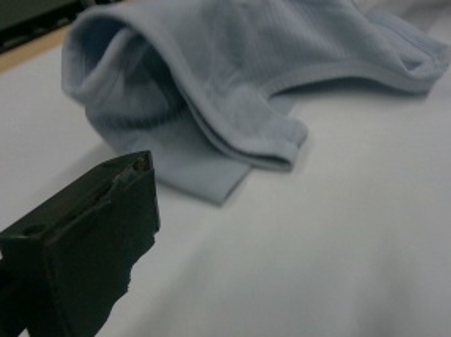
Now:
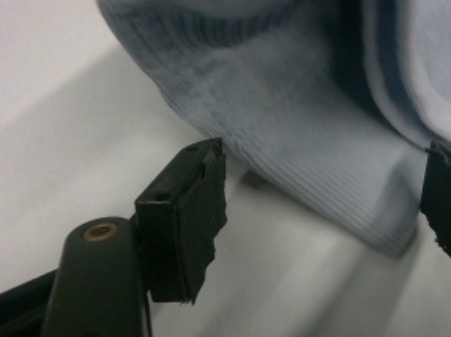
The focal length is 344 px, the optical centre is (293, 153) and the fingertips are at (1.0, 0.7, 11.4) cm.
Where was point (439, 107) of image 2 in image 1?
[239, 139]
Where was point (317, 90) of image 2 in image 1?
[189, 144]
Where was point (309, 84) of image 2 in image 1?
[185, 142]
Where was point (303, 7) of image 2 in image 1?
[184, 113]
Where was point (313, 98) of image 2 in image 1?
[186, 147]
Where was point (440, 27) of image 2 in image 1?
[247, 108]
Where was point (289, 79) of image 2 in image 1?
[174, 141]
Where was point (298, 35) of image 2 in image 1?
[182, 125]
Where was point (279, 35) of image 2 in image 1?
[172, 125]
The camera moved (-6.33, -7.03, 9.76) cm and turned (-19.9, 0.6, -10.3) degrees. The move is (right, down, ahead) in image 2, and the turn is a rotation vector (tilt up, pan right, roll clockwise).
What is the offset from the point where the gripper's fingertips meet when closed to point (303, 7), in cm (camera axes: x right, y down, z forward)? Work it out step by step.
Same point in image 1: (184, 113)
Lens distortion: small
Corrected for the turn = (184, 113) rotated by (19.9, -0.6, 10.3) degrees = (188, -41)
Parallax in x = 188 - 303 = -115 px
Pixels from centre = 188 - 293 = -105 px
Depth = (focal length × move right - pixels from centre × move ahead) / parallax = (344 × (-6.33) - (-105) × 9.76) / (-115) = (-2177.52 - (-1024.8)) / (-115) = -1152.72 / (-115) = 10.0 cm
Right of the camera = (x - centre x) × depth / focal length = (303 - 293) × 10.0 / 344 = 0.3 cm
Down from the camera = (y - centre y) × depth / focal length = (7 - 153) × 10.0 / 344 = -4.2 cm
Offset = (right, down, depth) - fingertips = (0.3, -4.2, 10.0) - (1.0, 0.7, 11.4) = (-0.7, -4.9, -1.4) cm
Between the fingers? no
